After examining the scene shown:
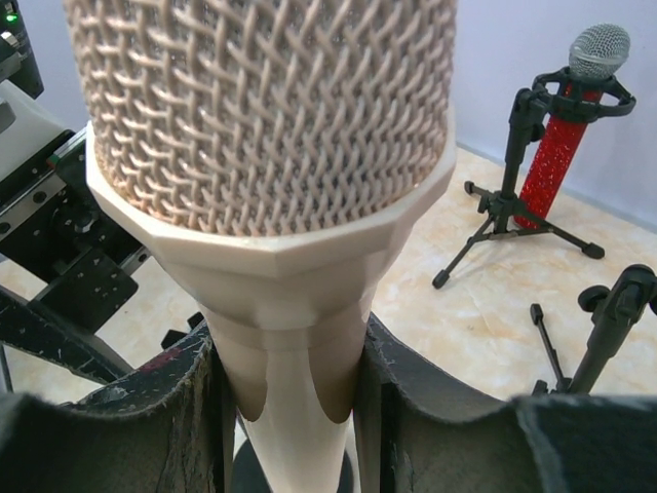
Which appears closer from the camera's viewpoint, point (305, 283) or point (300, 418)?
point (305, 283)

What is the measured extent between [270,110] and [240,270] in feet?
0.08

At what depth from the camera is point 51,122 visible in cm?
18.8

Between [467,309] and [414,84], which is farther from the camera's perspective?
[467,309]

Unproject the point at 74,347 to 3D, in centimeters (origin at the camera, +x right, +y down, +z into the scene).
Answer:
(-11.9, 4.7, 20.2)

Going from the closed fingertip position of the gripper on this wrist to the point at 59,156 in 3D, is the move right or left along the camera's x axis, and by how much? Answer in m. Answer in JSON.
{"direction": "left", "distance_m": 0.108}

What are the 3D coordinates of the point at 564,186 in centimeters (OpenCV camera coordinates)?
(34.1, -8.7, 65.6)

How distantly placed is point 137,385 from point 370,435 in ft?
0.17

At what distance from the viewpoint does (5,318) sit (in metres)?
0.18

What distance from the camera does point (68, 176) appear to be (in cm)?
19.2

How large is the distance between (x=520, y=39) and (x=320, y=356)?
2.086 ft

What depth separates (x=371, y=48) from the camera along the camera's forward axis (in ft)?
0.18

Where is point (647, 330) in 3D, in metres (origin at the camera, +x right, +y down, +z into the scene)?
(0.321, 0.084, 0.457)

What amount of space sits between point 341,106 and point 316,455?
0.10 m

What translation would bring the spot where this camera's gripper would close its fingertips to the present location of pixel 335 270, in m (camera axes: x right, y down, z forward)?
(0.011, -0.018, -0.078)

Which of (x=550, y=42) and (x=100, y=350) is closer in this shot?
(x=100, y=350)

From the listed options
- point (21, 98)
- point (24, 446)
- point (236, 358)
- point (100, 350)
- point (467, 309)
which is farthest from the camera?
point (467, 309)

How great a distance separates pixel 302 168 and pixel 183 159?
0.02 meters

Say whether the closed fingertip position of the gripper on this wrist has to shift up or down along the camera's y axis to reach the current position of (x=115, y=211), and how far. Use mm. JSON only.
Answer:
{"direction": "up", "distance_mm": 27}

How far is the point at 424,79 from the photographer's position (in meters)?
0.06

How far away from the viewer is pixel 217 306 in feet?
0.26

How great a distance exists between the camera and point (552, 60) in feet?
1.89

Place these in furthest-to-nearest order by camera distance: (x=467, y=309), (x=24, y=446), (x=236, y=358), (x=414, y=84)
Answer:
1. (x=467, y=309)
2. (x=236, y=358)
3. (x=414, y=84)
4. (x=24, y=446)

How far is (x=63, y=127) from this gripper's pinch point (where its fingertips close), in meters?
0.14

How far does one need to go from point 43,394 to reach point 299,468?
0.48 m

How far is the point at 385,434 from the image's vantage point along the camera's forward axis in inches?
3.20

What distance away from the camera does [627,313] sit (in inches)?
10.21
